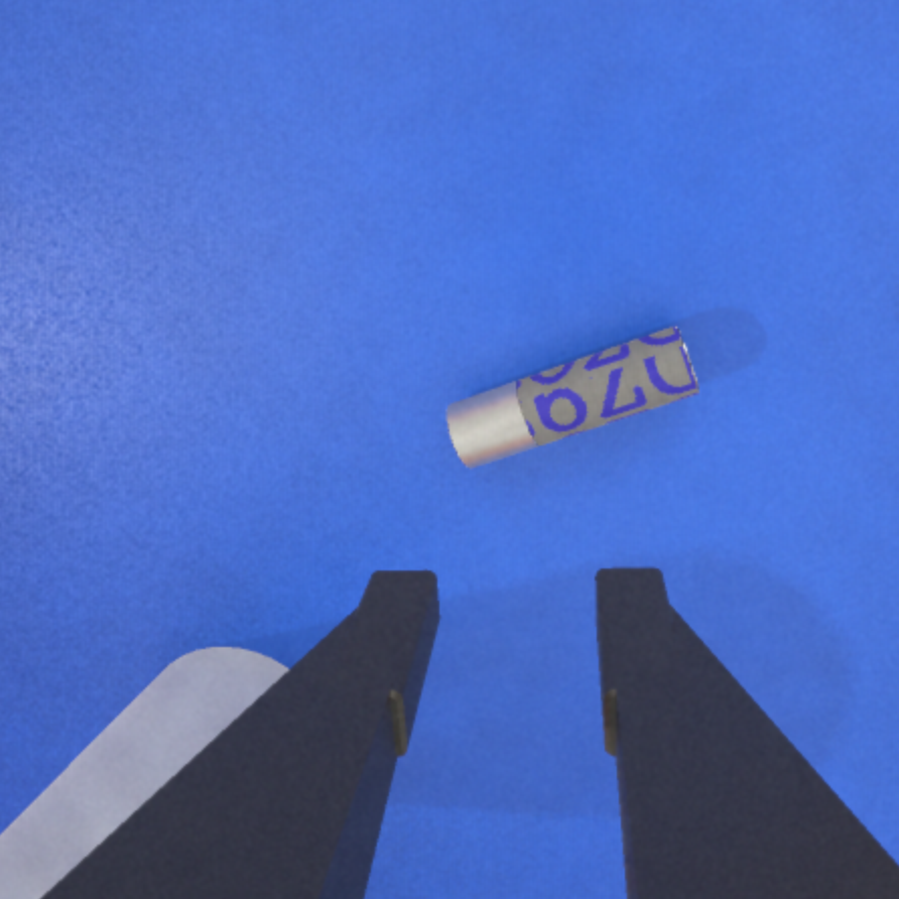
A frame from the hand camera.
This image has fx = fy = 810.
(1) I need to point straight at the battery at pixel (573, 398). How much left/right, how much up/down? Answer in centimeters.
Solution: right 0.8, up 0.7
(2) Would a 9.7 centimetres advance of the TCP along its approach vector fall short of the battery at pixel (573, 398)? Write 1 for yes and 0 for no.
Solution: 0
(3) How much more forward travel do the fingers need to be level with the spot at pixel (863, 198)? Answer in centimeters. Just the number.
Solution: 7.0
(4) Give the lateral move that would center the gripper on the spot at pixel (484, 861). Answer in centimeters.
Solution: left 1.4
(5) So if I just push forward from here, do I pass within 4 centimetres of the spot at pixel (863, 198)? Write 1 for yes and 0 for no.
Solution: 0
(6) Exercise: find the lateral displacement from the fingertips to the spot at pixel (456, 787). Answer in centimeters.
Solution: left 2.0
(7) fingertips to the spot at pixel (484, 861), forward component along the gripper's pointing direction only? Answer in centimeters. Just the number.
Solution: 7.6
